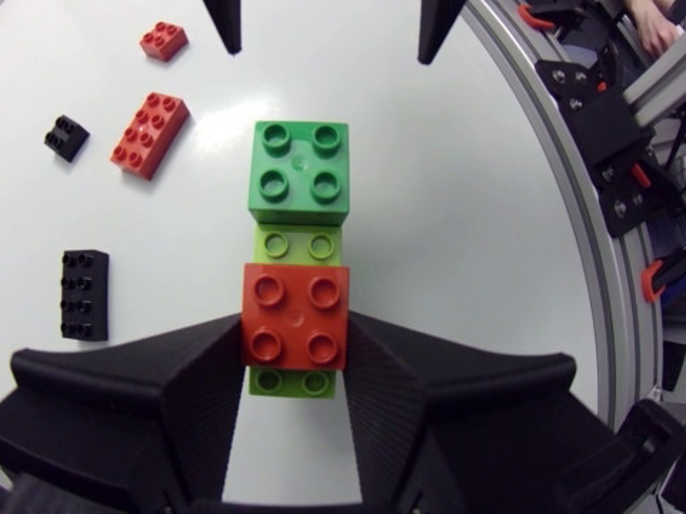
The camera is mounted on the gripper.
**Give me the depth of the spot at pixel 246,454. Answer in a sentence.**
It's about 17.8 centimetres away.

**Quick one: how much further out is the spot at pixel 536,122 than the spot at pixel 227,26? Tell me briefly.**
14.5 centimetres behind.

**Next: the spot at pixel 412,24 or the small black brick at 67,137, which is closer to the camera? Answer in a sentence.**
Pretty sure it's the small black brick at 67,137.

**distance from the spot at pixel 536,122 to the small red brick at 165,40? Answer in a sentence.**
My estimate is 33.1 centimetres.

